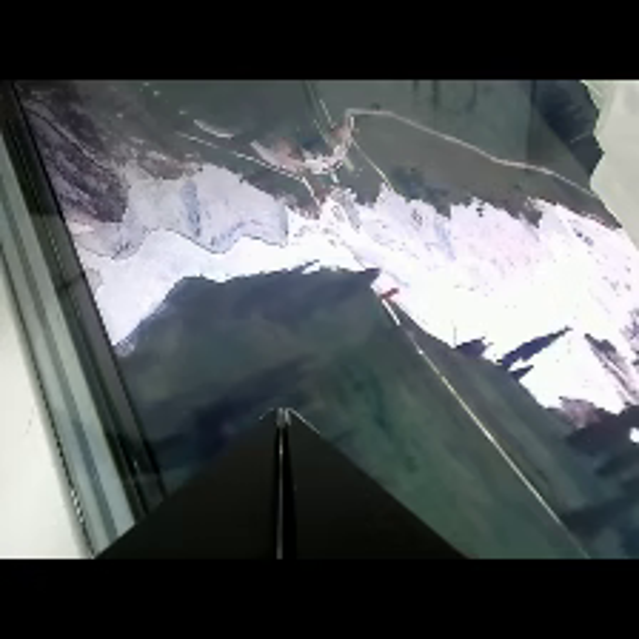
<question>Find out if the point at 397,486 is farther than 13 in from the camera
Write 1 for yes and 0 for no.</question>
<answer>1</answer>
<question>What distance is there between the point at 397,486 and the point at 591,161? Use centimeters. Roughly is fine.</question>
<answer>About 31 cm</answer>
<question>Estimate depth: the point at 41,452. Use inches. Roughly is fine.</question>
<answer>About 21 in</answer>
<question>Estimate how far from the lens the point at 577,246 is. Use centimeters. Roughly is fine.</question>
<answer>About 50 cm</answer>
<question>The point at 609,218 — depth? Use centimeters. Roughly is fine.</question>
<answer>About 51 cm</answer>
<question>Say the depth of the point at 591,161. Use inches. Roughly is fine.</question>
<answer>About 21 in</answer>
